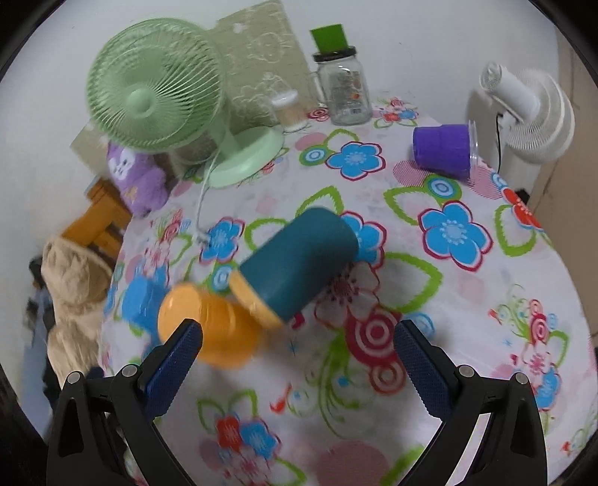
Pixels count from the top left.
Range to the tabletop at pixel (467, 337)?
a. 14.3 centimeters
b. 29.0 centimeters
a.
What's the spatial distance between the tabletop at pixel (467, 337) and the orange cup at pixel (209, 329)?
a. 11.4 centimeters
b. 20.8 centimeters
b.
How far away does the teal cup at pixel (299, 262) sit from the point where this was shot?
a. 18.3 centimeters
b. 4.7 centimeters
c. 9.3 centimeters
a.
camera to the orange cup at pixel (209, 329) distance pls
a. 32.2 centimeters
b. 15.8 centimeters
b.
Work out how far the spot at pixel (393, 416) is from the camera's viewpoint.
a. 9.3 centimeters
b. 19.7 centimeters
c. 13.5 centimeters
c.
